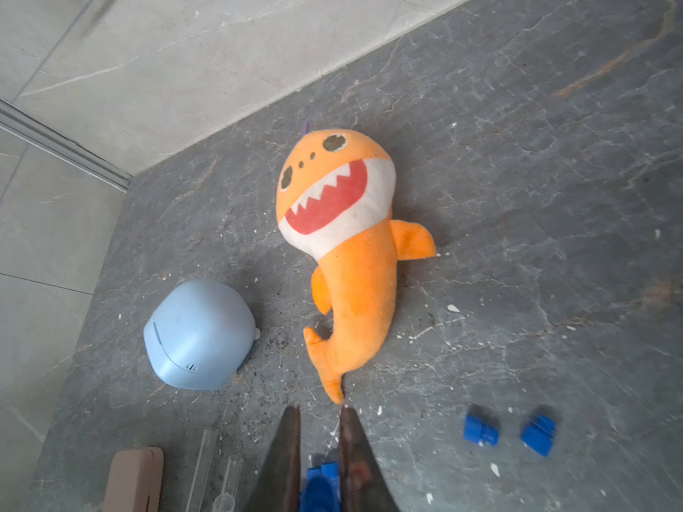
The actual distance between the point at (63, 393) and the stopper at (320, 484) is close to 71 centimeters.
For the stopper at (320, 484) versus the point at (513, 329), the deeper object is the point at (513, 329).
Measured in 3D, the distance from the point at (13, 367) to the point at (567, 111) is 92 centimeters.
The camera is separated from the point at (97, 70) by 47 centimeters.
